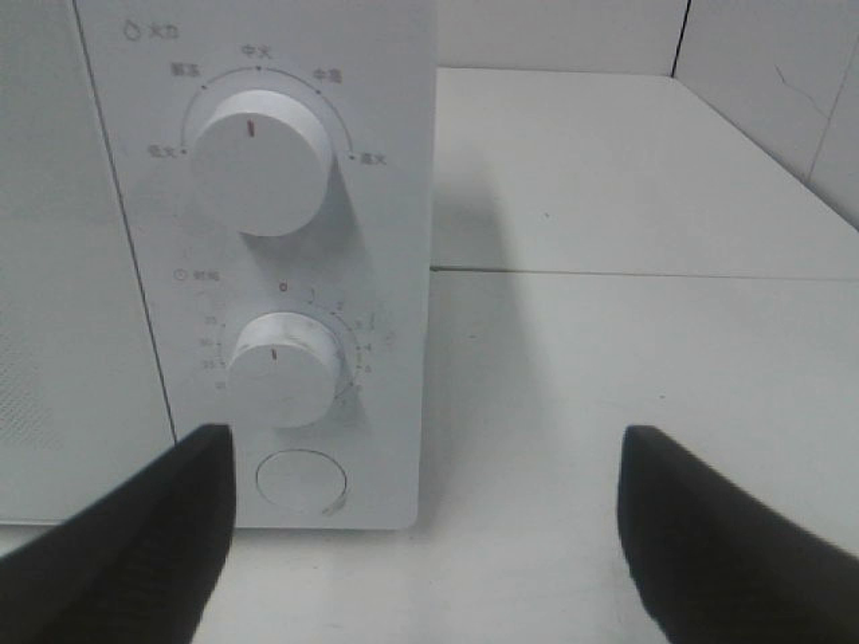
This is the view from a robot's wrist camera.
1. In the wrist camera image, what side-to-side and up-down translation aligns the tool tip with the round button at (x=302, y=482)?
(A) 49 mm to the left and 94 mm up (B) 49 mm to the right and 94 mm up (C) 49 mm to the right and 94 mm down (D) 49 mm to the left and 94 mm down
(D) 49 mm to the left and 94 mm down
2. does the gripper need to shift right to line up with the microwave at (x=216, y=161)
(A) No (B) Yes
(A) No
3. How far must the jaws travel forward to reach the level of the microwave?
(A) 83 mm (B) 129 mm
(A) 83 mm
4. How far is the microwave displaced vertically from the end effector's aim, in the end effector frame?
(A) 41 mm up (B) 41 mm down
(A) 41 mm up
